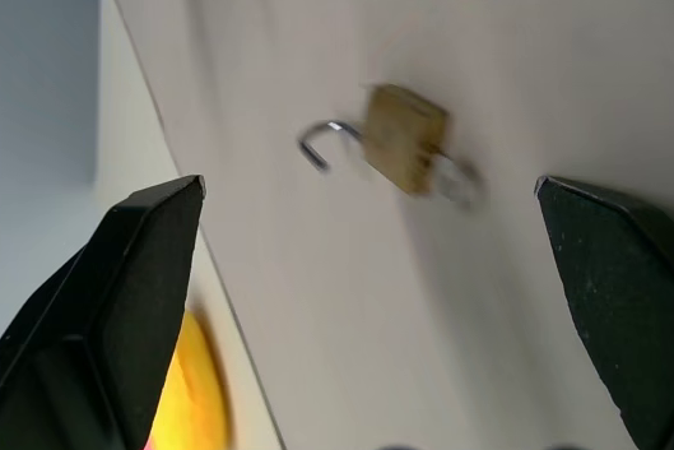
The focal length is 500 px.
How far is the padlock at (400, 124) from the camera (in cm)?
12.9
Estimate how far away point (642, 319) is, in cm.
7.1
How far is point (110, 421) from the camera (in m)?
0.07
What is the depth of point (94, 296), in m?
0.06
